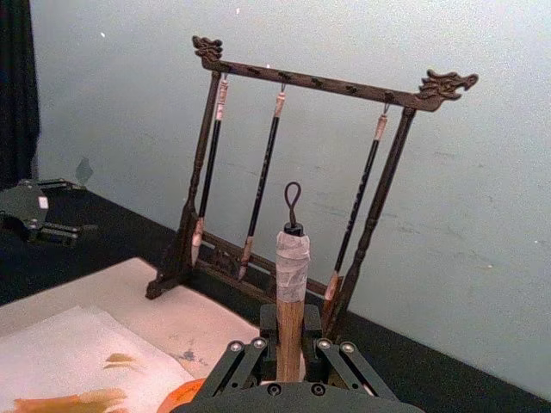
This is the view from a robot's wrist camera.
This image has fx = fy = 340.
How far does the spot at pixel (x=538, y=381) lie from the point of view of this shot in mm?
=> 471 millimetres
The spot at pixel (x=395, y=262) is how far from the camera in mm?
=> 532 millimetres
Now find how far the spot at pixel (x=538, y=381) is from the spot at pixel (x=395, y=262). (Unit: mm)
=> 245 millimetres
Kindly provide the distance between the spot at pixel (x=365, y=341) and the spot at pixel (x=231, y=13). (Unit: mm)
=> 586 millimetres
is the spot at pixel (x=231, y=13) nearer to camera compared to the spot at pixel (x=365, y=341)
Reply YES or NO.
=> NO
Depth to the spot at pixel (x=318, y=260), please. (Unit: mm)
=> 593 millimetres
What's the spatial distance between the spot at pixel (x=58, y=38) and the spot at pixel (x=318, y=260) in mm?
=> 810 millimetres
